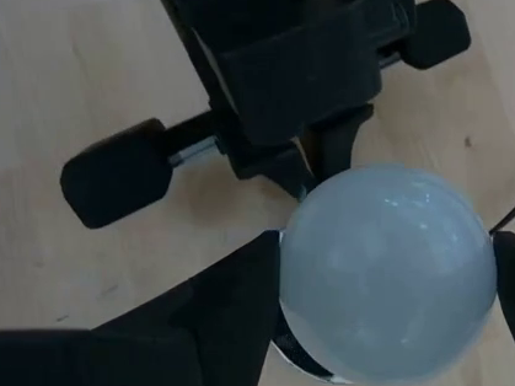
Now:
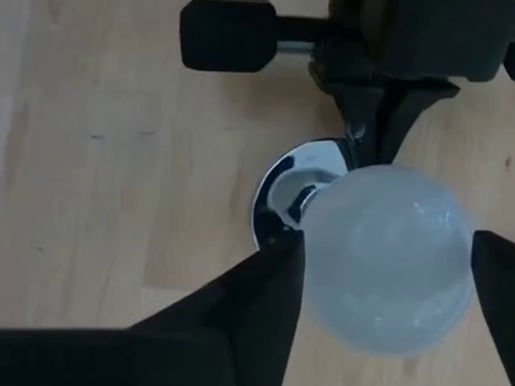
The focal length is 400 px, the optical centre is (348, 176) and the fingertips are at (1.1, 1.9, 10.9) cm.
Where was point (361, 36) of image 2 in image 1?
[236, 115]
